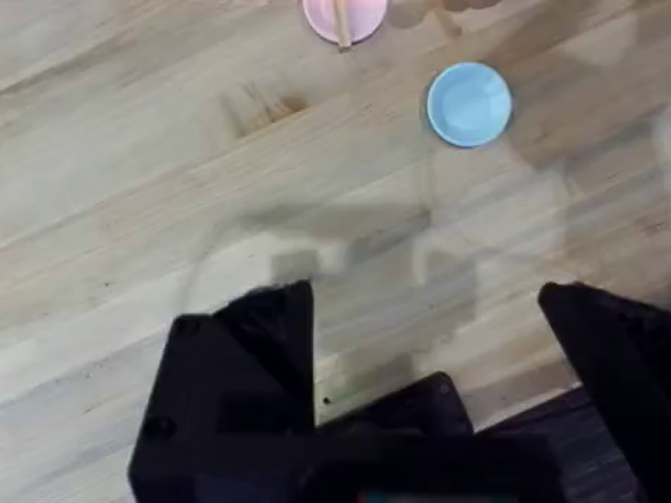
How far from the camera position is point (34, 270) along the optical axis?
48.3cm

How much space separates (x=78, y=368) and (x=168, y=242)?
15.2cm

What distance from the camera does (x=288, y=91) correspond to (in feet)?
1.611

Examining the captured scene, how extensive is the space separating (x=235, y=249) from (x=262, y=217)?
0.041m

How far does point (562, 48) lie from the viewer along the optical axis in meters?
0.503

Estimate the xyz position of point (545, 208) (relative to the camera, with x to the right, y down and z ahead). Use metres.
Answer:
(0.204, -0.041, 0.507)

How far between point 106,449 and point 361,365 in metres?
0.265

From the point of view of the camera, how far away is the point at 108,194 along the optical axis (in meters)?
0.485

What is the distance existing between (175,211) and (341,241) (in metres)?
0.164

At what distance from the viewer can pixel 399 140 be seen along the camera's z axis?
0.498 meters

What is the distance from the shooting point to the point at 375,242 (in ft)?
1.638

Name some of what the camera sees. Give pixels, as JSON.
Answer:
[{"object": "pink plate", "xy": [361, 16]}]

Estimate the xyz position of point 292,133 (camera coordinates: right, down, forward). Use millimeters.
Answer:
(-42, -114, 492)

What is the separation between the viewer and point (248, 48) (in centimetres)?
48.8

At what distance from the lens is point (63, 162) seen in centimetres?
48.2
